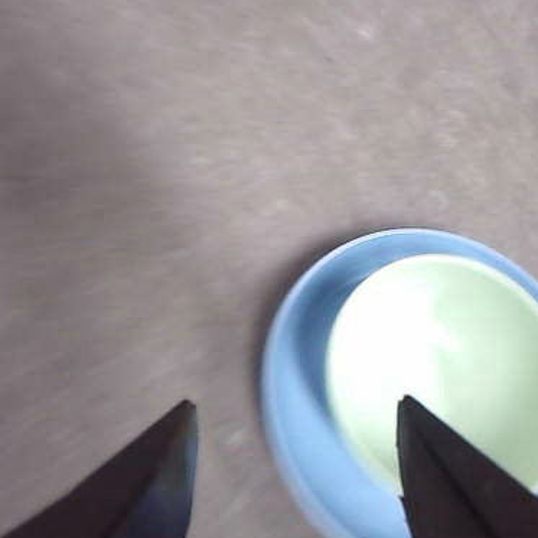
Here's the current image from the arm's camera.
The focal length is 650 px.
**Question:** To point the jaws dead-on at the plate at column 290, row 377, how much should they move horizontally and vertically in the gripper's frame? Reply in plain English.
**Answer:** To center the plate at column 290, row 377 on the tool axis, the gripper moves 0.6 centimeters left and 12.0 centimeters down.

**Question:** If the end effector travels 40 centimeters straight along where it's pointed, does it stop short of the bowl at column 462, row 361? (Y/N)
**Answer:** N

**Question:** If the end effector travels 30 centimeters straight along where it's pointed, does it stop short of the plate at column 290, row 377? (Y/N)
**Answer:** N

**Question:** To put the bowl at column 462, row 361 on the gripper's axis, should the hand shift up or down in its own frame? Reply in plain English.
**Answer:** In the end effector's frame, pointing straight at the bowl at column 462, row 361 requires the gripper to move down.

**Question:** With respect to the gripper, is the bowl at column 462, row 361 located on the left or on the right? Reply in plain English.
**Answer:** In the photo, the bowl at column 462, row 361 is found to the right of the gripper.

